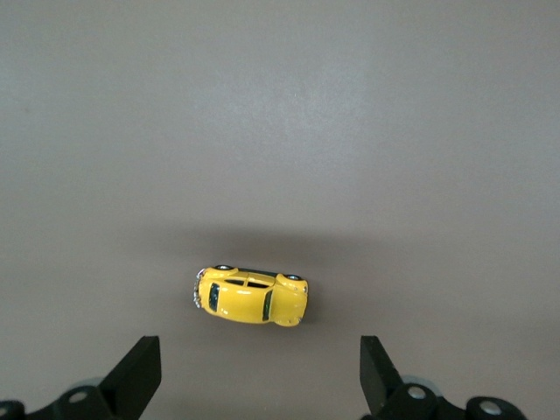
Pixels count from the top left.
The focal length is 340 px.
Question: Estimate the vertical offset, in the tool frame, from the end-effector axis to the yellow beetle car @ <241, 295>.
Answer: Down 23 millimeters.

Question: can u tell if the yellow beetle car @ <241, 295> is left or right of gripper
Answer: Left.

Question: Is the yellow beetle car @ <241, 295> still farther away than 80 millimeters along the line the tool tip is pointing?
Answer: Yes.

